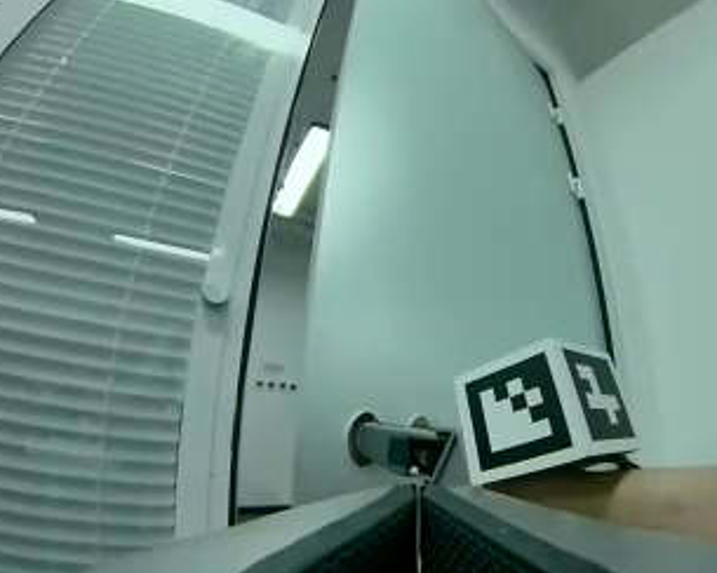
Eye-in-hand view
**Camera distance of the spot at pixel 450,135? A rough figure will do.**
69 cm

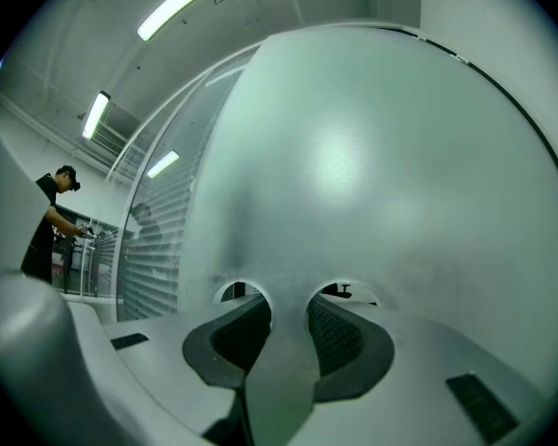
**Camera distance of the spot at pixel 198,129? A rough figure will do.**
33 cm

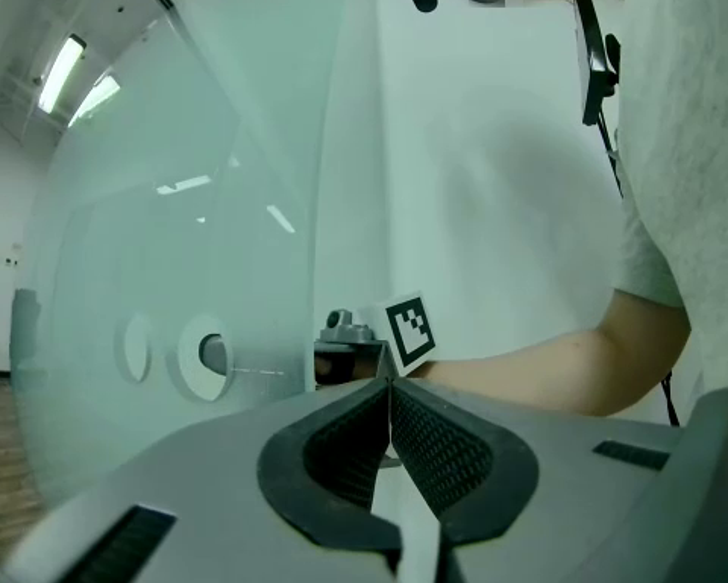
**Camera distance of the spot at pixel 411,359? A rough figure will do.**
19 cm

